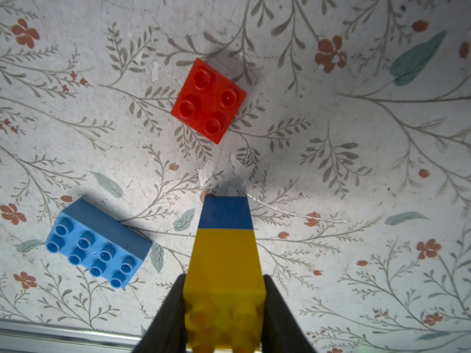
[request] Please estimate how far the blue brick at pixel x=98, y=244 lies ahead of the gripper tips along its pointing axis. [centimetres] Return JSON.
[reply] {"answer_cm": 4.0}
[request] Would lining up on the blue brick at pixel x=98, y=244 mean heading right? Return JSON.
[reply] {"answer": false}
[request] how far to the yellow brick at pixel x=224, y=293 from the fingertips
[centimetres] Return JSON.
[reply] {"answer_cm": 2.2}
